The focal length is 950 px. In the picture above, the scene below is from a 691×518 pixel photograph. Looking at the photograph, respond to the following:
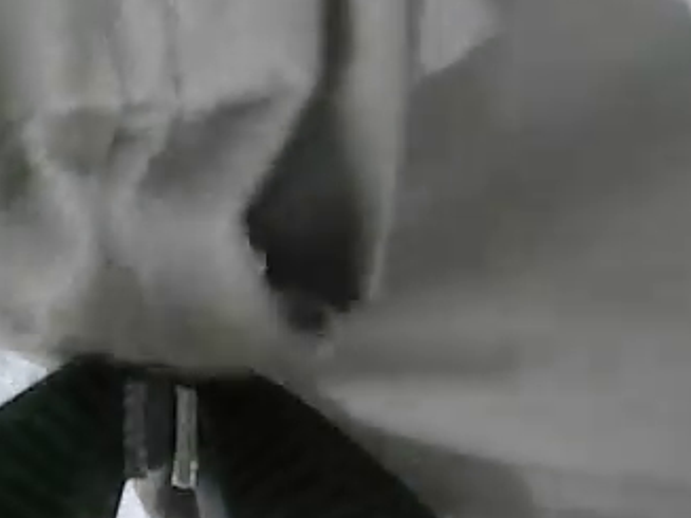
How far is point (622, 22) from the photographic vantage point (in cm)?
8.4

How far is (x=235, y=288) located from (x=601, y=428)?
0.051m

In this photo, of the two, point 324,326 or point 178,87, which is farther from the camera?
point 324,326

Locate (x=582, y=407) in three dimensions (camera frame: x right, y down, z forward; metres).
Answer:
(0.029, 0.018, 0.123)

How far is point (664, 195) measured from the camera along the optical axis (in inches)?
3.87

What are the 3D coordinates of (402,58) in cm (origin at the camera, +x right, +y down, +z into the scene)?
(0.5, -1.8, 8.8)

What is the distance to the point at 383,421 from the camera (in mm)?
125

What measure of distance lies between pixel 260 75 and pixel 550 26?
0.086 ft

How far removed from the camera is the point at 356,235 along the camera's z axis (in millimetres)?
105

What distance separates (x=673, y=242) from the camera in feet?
0.337

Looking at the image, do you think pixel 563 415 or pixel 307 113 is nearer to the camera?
pixel 307 113

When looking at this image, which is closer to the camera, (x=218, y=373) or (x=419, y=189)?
(x=419, y=189)

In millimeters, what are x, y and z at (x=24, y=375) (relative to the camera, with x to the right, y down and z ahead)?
(-47, 17, 136)

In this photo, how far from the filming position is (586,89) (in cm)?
8.9

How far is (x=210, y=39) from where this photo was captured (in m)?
0.087

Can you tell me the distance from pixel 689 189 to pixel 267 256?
4.4cm

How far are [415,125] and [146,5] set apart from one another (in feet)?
0.093

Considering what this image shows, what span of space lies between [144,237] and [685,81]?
0.056 m

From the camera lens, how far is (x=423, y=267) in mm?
108

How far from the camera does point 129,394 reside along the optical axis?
118 mm

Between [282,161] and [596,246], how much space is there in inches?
1.36
